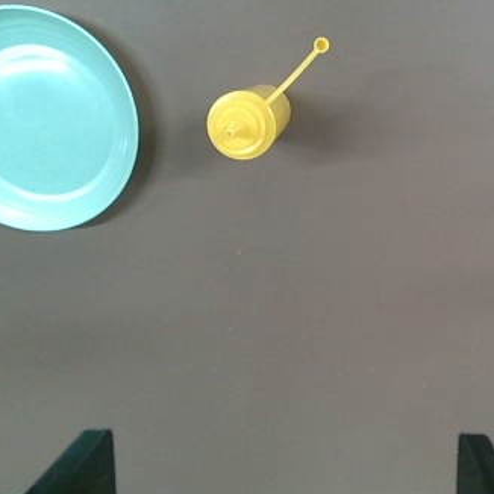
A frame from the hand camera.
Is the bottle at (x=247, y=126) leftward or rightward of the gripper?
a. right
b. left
b
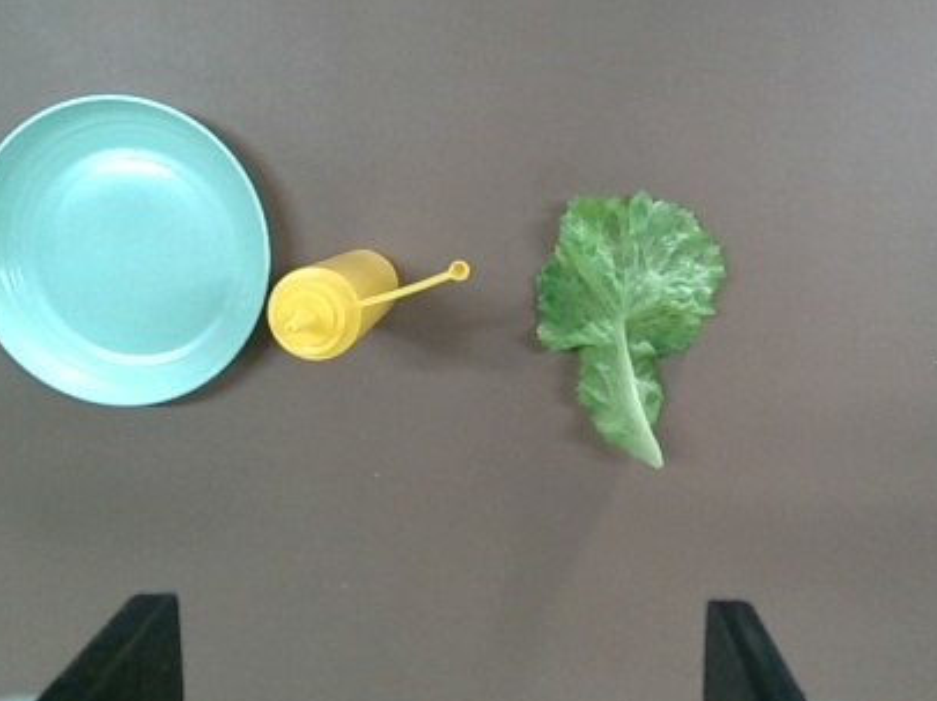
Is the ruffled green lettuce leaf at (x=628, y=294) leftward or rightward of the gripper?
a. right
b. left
a
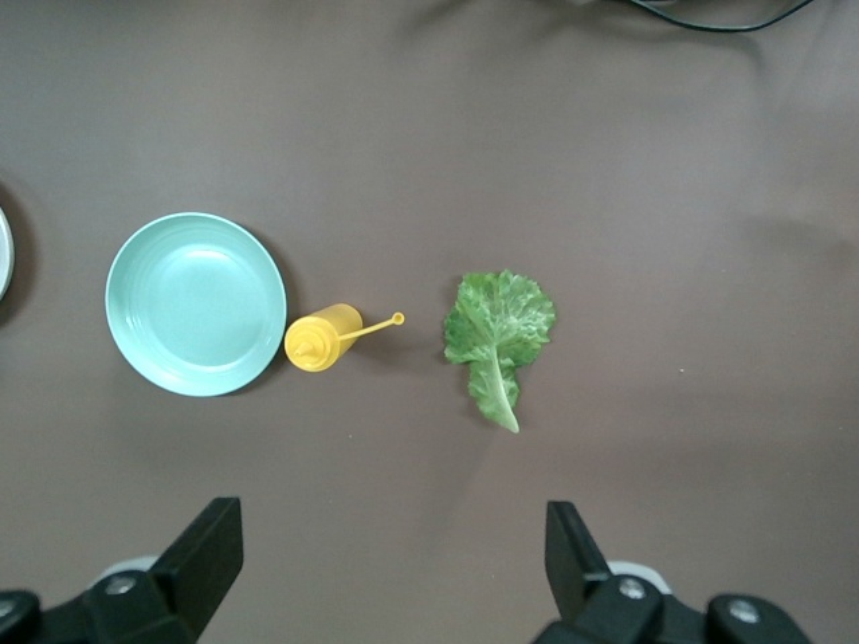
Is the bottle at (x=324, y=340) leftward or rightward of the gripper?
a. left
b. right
a
